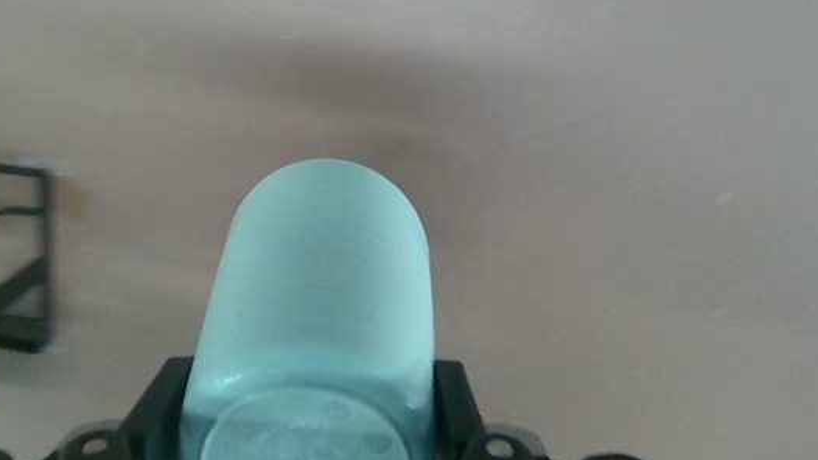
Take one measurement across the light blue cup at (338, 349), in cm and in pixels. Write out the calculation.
True span ≈ 5.5 cm
Edge pixels: (198, 349), (433, 349)
Span in pixels = 433 − 198 = 235 px
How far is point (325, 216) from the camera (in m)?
0.17
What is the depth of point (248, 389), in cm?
12.0
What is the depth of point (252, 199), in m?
0.19
